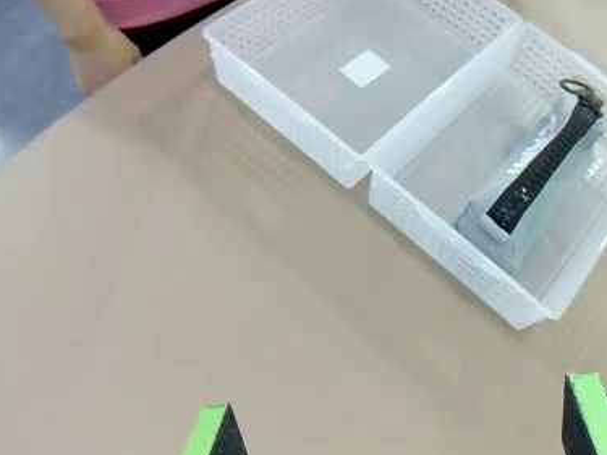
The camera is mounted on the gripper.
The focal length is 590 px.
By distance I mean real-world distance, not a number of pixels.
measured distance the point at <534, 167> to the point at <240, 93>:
30.3cm
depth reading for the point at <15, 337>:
48.6cm
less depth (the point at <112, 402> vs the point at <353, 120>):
the point at <112, 402>
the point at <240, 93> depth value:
59.9cm
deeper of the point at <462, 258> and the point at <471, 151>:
the point at <471, 151>
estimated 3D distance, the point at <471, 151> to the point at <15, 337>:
49.4cm
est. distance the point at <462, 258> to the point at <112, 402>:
32.9cm
